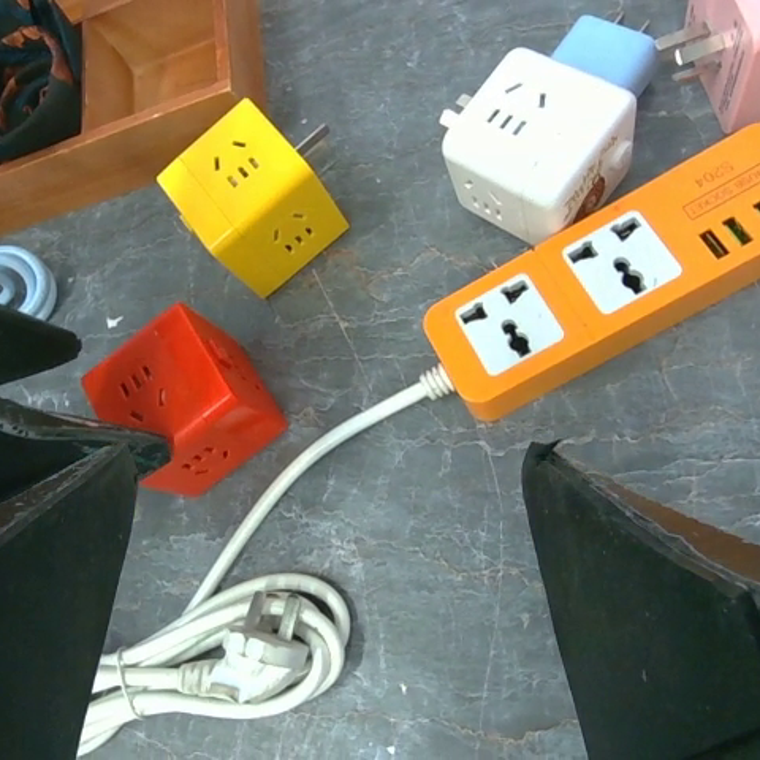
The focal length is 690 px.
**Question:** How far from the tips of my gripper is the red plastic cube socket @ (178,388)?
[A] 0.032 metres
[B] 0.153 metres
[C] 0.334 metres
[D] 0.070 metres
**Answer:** [B]

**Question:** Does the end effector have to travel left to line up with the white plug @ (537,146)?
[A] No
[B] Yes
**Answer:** [A]

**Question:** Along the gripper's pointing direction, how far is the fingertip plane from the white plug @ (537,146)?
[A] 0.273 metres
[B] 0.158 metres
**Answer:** [B]

